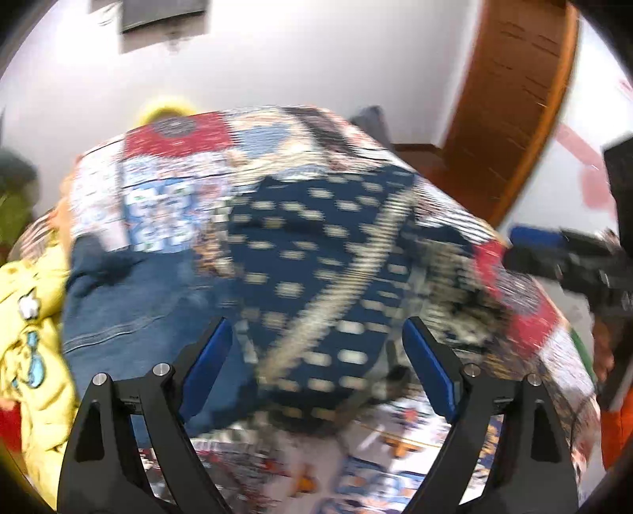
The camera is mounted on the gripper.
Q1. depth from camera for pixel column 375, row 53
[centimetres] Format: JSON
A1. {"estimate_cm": 105.5}

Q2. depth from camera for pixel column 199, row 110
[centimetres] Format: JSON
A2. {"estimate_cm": 91.3}

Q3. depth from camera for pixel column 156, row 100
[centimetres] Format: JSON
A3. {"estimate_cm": 74.7}

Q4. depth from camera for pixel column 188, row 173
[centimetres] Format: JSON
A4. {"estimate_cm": 36.4}

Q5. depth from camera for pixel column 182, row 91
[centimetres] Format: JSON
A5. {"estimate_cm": 79.2}

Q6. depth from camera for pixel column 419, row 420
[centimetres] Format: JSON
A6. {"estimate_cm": 17.3}

